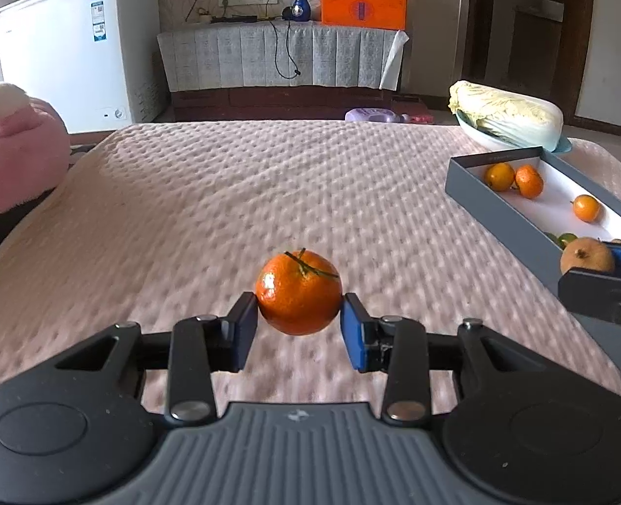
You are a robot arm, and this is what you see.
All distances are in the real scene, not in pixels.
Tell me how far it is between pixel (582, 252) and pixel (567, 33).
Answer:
291.6 cm.
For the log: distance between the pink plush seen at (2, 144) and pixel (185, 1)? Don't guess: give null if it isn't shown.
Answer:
197.8 cm.
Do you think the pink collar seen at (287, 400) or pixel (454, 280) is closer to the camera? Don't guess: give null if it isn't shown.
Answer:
null
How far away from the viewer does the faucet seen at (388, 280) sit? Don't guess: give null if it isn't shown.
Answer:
null
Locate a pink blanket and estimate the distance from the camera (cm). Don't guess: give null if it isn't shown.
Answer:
(252, 183), 39.2 cm
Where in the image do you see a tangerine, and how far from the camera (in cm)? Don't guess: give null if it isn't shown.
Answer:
(298, 292), 14.7 cm
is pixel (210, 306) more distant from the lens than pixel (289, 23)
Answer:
Nope.
